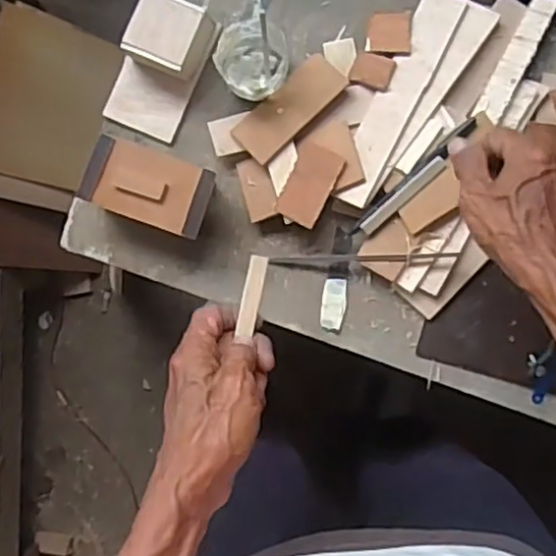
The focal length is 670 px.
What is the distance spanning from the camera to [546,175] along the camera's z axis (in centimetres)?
43.2

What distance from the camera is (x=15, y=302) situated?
43.95 inches

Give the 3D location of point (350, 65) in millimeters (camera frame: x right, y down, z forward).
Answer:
(68, -201, 613)

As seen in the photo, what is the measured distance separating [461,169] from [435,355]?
20.3 centimetres

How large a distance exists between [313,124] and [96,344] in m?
0.777

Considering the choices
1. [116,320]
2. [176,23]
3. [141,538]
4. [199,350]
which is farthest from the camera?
[116,320]

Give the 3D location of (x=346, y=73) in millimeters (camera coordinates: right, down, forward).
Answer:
(64, -193, 613)

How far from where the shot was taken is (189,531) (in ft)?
1.278

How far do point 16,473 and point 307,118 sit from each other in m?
0.825

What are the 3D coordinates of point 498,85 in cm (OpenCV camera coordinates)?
(19.9, -17.4, 59.0)

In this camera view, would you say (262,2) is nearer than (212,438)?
No

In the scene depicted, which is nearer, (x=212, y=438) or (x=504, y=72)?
(x=212, y=438)

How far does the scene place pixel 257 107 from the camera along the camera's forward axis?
60.6cm

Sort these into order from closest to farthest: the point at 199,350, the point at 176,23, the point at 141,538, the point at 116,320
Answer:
the point at 141,538 → the point at 199,350 → the point at 176,23 → the point at 116,320

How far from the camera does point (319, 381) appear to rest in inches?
47.12

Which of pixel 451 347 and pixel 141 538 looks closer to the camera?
pixel 141 538

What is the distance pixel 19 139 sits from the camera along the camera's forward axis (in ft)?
3.308

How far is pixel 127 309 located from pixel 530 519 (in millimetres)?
846

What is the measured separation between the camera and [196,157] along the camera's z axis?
0.630m

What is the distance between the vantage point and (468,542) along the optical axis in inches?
18.88

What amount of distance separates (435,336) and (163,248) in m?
0.265

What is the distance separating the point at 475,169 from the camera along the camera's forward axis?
472mm

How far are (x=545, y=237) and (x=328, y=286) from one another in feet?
0.785
